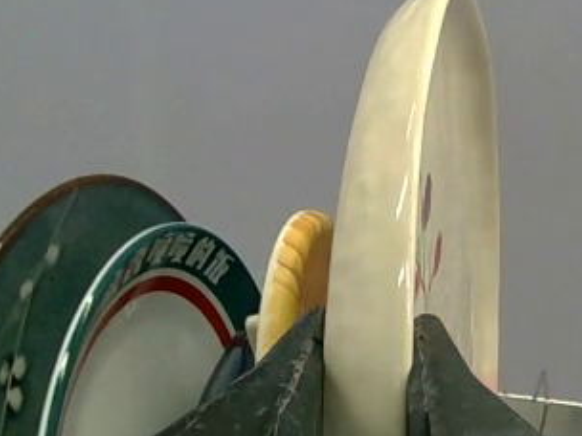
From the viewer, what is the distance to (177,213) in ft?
1.10

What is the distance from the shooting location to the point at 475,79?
212 millimetres

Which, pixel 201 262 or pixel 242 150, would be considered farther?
pixel 242 150

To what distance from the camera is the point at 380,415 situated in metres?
0.11

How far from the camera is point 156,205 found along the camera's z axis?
323mm

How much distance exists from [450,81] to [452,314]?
7.5 cm

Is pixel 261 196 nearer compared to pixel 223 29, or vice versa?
pixel 223 29

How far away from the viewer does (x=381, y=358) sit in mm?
117

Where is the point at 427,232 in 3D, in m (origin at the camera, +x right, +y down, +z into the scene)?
(0.037, 0.004, 0.199)

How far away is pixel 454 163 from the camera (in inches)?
8.36

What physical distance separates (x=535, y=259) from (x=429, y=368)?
0.40m

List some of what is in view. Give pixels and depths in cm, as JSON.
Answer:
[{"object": "dark teal plate", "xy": [14, 295], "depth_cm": 24.7}, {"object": "pink-cream floral plate", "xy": [406, 257], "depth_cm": 12.1}, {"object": "white colour-rimmed plate", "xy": [138, 352], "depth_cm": 28.5}, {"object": "orange woven plate", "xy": [293, 280], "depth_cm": 21.9}]

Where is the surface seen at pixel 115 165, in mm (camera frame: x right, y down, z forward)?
(-112, -34, 514)

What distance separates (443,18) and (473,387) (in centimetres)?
9.0

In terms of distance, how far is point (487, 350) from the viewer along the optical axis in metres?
0.27

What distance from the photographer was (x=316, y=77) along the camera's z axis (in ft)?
1.52

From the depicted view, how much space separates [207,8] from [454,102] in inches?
11.33

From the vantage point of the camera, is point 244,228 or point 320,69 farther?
point 244,228
